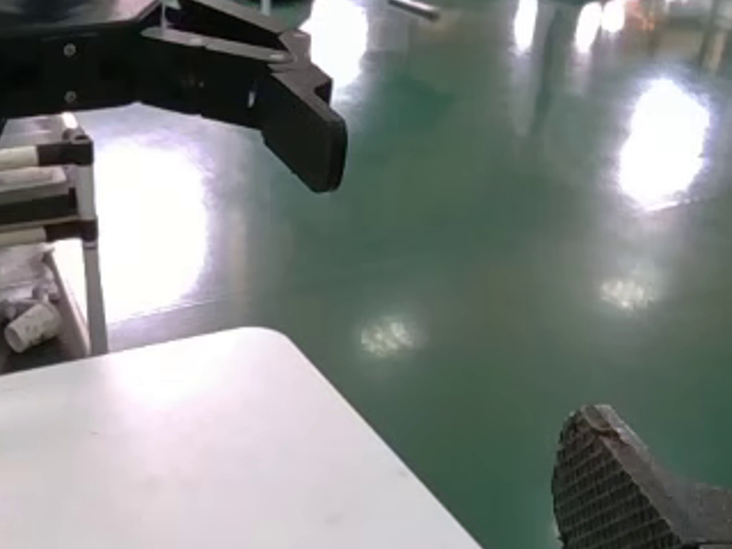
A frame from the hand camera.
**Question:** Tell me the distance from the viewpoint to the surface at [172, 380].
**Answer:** About 1.173 m.

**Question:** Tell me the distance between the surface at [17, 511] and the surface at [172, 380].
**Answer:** About 0.283 m.

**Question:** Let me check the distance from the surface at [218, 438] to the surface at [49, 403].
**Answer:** About 0.209 m.

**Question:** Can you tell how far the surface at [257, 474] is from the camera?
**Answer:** About 1.028 m.

